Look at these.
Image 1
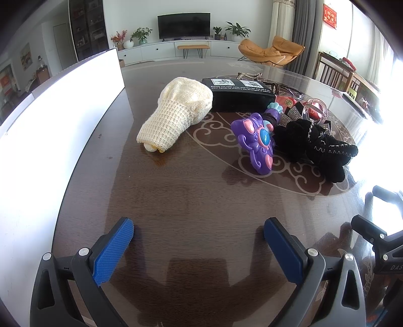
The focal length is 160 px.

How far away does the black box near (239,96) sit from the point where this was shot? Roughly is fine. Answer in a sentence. The estimated depth of the black box near (239,96) from the camera is 7 inches.
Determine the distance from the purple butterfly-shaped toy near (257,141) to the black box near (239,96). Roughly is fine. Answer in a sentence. The purple butterfly-shaped toy near (257,141) and the black box near (239,96) sit about 4 inches from each other.
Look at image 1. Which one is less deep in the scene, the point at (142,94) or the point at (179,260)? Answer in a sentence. Between the point at (142,94) and the point at (179,260), the lens is nearest to the point at (179,260).
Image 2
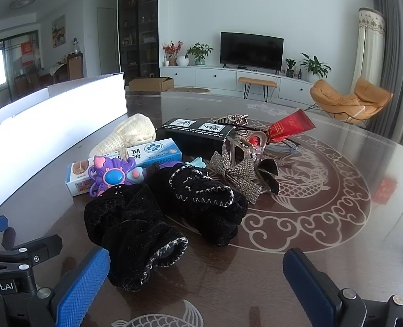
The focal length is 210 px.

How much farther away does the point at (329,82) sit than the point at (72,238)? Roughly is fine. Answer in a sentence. The additional distance from the camera to the point at (329,82), beyond the point at (72,238), is 87 inches.
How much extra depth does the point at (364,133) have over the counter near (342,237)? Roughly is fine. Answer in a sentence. Seen from the camera, the point at (364,133) lies further off than the counter near (342,237) by about 12 inches.
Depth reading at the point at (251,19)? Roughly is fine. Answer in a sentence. The z-distance from the camera to the point at (251,19) is 94 inches.
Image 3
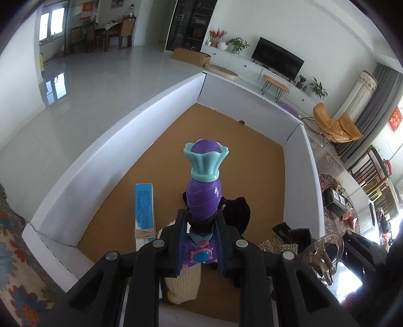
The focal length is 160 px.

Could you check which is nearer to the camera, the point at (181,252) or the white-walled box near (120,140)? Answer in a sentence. The point at (181,252) and the white-walled box near (120,140) differ in depth, and the closer of them is the point at (181,252).
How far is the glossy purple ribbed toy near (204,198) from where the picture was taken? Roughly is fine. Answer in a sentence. From where the picture was taken, the glossy purple ribbed toy near (204,198) is about 4 inches away.
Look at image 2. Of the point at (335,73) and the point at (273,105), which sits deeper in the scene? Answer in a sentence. Looking at the point at (335,73) and the point at (273,105), the one further back is the point at (335,73).
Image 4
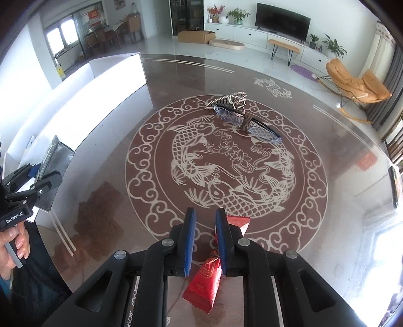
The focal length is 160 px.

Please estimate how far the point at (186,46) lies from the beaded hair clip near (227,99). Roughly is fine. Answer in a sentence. The vector from the point at (186,46) to the beaded hair clip near (227,99) has a length of 105 inches.
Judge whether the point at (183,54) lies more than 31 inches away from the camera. Yep
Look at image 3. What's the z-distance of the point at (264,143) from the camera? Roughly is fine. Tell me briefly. The depth of the point at (264,143) is 15 inches.
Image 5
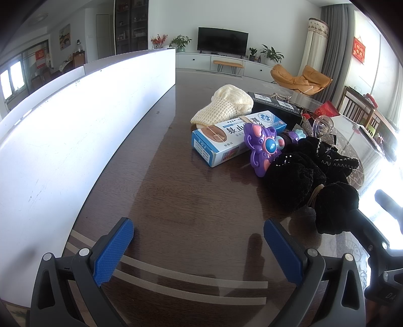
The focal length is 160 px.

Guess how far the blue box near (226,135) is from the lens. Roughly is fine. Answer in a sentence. The blue box near (226,135) lies at roughly 6 inches from the camera.
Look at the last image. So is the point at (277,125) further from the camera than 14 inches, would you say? Nope
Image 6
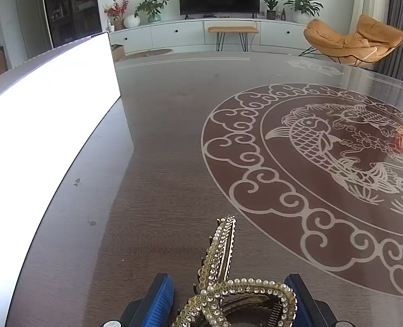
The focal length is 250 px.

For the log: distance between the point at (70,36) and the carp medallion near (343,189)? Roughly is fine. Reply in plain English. Straight-line distance, the point at (70,36) to the carp medallion near (343,189): 142 inches.
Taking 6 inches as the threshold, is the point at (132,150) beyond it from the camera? Yep
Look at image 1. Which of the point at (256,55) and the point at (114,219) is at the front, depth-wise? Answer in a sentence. Of the point at (256,55) and the point at (114,219), the shallower in depth is the point at (114,219).
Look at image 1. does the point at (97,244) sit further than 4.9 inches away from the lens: Nope
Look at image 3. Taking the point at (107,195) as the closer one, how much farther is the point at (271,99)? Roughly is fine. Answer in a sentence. Compared with the point at (107,195), the point at (271,99) is farther from the lens by 77 inches.
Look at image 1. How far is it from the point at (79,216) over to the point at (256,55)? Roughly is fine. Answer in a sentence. The Euclidean distance from the point at (79,216) to the point at (256,55) measures 83 inches.
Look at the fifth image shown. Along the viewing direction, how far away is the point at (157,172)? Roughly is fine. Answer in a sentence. Relative to the camera, the point at (157,172) sits at a depth of 6 inches.
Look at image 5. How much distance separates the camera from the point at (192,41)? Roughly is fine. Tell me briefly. The camera depth at the point at (192,41) is 83 inches.
